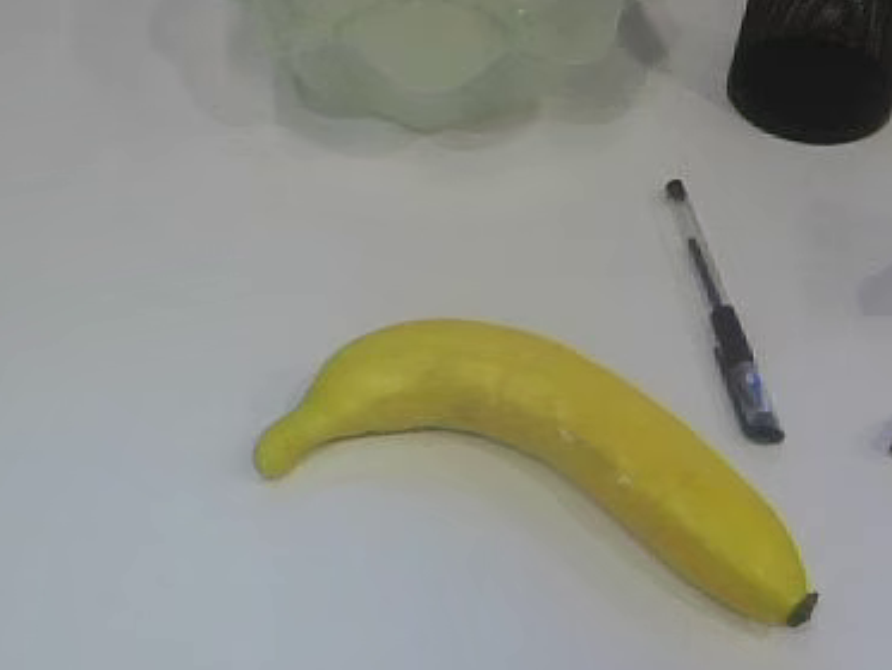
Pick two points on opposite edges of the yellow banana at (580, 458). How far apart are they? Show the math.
Physical size ≈ 16.8 cm
Edge pixels: (314, 381), (780, 517)
Apparent size = √((780 - 314)² + (517 - 381)²) = 485 px
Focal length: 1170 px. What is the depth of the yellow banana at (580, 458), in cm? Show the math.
Distance = focal length · physical size / apparent size = 1170 · 16.8 / 485 = 40.5 cm
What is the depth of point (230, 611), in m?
0.40
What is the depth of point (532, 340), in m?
0.42
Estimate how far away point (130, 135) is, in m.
0.55
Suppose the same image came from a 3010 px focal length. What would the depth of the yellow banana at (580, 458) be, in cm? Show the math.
Distance = focal length · physical size / apparent size = 3010 · 16.8 / 485 = 104.3 cm
